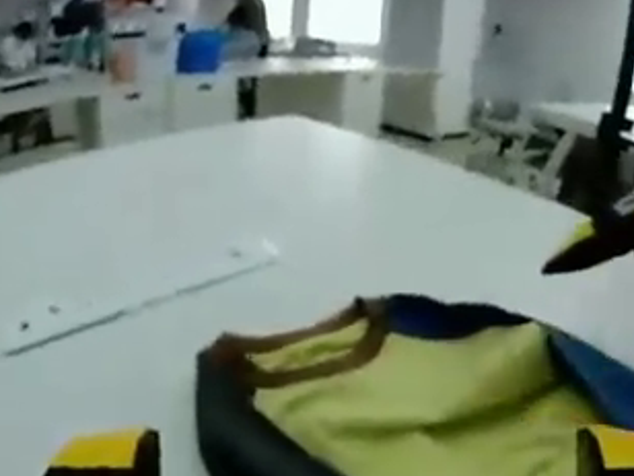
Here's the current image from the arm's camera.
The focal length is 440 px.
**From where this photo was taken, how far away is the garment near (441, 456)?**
227 mm

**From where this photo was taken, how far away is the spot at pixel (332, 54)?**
4009 mm

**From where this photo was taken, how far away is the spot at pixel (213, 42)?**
2294 mm

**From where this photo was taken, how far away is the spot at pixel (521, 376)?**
248 mm

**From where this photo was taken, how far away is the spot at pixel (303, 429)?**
248 mm

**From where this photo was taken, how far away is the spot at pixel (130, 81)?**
2080 mm

